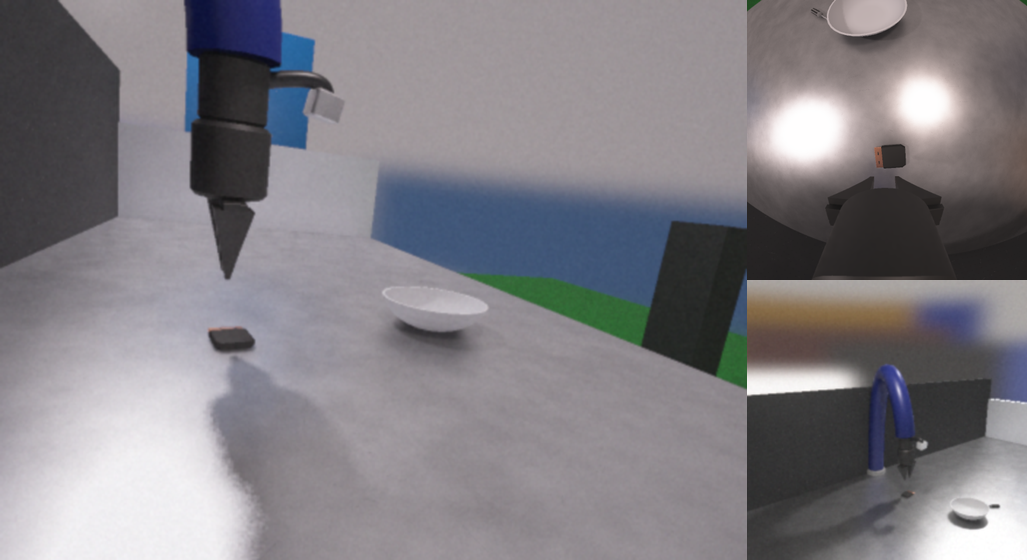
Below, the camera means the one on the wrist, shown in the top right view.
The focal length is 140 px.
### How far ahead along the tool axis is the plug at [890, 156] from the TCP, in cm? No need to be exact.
Close to 6 centimeters.

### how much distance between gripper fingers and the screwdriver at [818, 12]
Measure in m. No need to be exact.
I'd put it at 0.32 meters.

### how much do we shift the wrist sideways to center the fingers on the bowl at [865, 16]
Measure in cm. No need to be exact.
Around 3 centimeters left.

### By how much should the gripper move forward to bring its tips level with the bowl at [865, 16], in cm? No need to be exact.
Estimated 7 centimeters.

